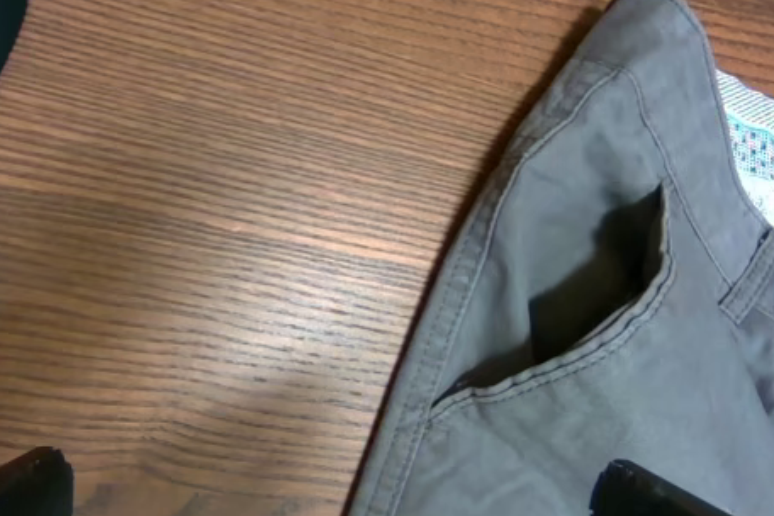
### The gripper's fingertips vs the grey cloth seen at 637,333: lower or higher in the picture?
Lower.

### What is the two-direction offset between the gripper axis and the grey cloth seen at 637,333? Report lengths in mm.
121 millimetres to the right, 42 millimetres down.

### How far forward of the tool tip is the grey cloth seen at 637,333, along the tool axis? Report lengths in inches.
4.6 inches.

